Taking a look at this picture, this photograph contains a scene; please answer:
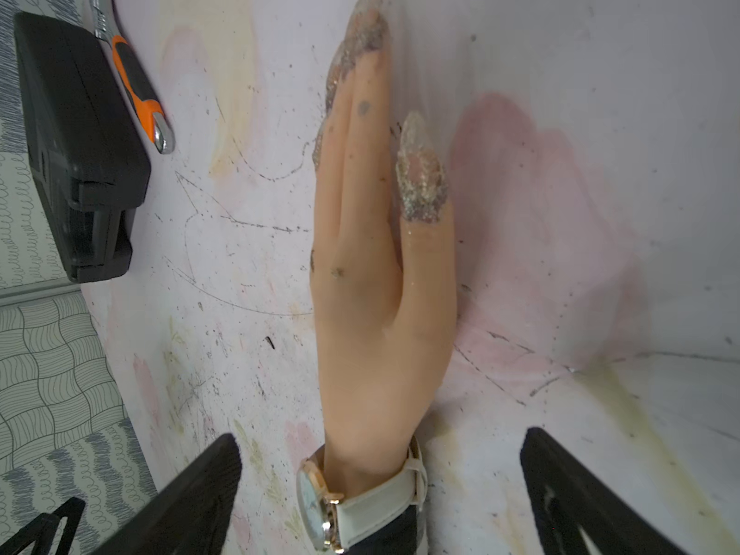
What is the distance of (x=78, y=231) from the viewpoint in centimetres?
39.9

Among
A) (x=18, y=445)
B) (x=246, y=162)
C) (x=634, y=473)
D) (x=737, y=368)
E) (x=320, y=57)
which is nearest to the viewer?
(x=737, y=368)

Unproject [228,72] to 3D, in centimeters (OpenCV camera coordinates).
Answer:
(-9.6, -13.0, 21.2)

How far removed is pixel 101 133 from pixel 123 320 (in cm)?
35.9

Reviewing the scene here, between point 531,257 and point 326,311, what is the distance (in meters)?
0.081

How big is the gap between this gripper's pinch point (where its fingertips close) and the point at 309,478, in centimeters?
5.8

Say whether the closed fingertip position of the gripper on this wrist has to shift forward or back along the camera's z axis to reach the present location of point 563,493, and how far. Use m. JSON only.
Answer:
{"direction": "back", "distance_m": 0.020}

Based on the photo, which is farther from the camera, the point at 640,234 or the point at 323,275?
the point at 323,275

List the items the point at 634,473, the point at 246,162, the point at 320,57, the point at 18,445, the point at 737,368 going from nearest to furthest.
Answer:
the point at 737,368 → the point at 634,473 → the point at 320,57 → the point at 246,162 → the point at 18,445

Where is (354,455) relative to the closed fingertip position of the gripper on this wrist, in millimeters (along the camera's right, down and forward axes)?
(-9, 21, 36)

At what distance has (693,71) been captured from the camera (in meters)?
0.079

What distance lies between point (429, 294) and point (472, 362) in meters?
0.050

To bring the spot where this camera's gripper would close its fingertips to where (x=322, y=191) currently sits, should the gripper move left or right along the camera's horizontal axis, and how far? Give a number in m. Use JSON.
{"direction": "left", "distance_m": 0.023}

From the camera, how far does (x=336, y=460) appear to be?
13.8 centimetres

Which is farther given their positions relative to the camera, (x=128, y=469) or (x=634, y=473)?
(x=128, y=469)

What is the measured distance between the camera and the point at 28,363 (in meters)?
0.687

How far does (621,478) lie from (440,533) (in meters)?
0.104

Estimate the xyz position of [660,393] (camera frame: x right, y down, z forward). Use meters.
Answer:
(0.093, 0.035, 0.098)

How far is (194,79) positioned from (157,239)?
19.6cm

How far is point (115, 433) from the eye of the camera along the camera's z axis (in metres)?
0.711

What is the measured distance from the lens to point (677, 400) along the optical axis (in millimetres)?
95

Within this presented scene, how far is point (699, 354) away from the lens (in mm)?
90

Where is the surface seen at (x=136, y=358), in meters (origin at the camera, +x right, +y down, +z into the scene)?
(-0.404, 0.130, 0.551)

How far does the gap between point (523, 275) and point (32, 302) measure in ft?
3.441

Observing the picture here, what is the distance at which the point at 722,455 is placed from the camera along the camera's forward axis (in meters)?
0.091

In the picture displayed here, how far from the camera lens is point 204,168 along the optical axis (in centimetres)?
26.0

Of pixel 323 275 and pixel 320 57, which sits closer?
pixel 323 275
